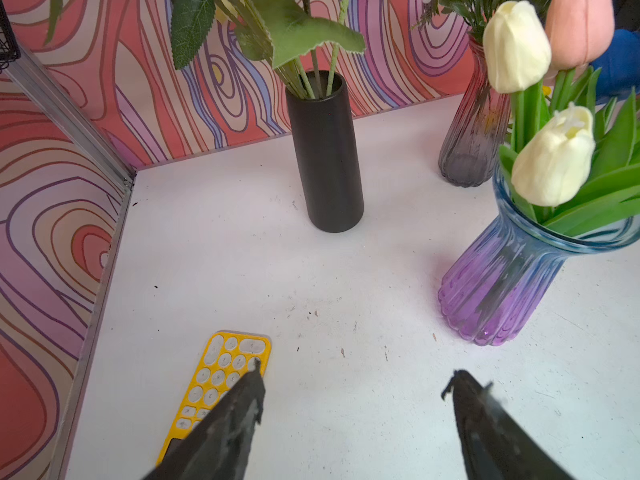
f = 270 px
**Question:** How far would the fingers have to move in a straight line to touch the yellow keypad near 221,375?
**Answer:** 31.3cm

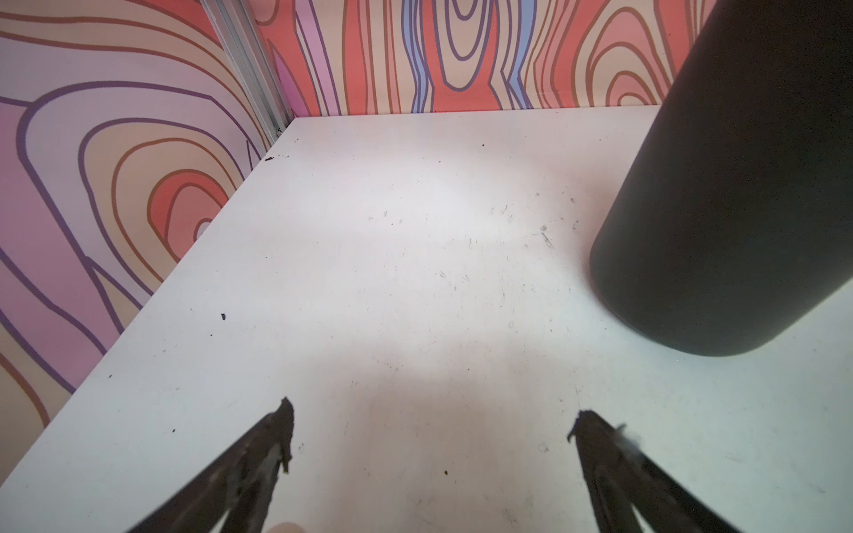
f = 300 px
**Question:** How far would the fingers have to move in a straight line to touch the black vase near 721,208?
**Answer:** 13.8cm

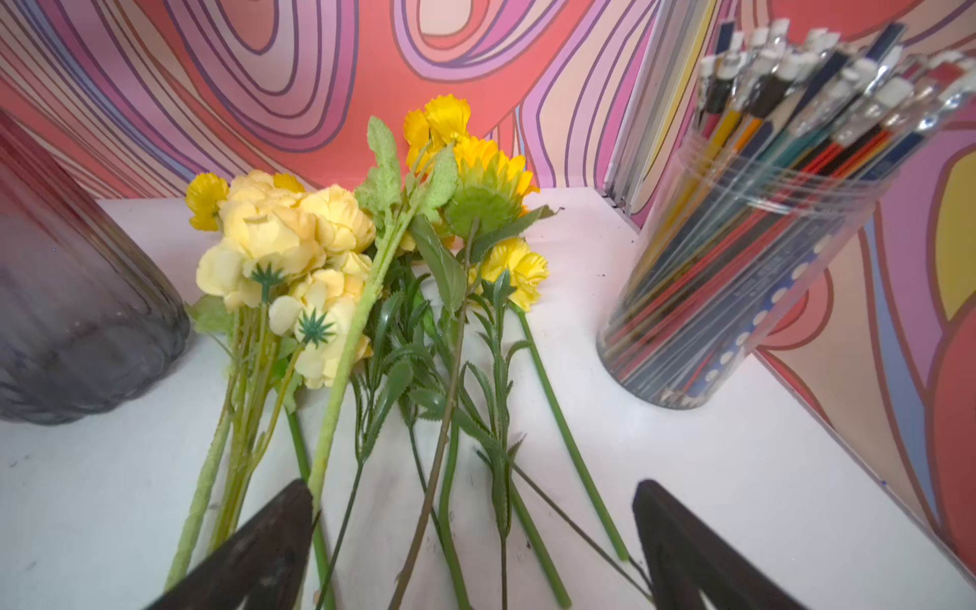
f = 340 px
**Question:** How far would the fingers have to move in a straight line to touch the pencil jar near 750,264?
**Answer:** 16.3cm

